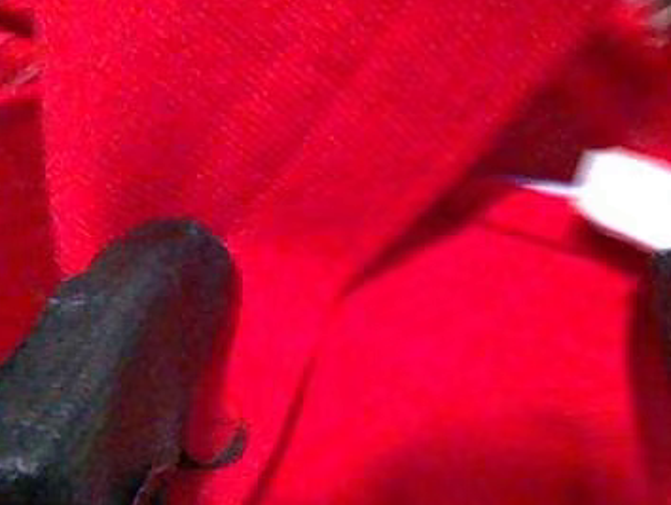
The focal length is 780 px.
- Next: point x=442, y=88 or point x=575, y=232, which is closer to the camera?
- Point x=442, y=88
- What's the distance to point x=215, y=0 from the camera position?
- 0.094 m
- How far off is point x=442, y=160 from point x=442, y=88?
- 0.010 m
